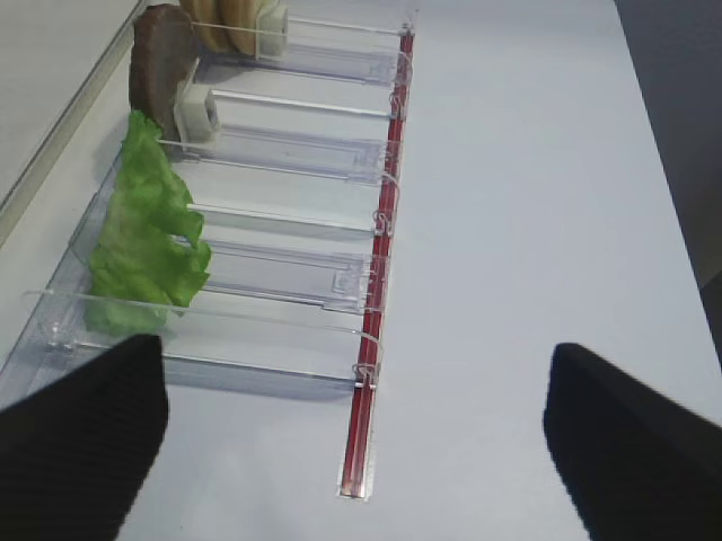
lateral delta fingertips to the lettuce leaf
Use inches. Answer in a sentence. That's 4.3 in to the left.
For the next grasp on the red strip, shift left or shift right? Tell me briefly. From what I can see, right.
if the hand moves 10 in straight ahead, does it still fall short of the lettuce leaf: No.
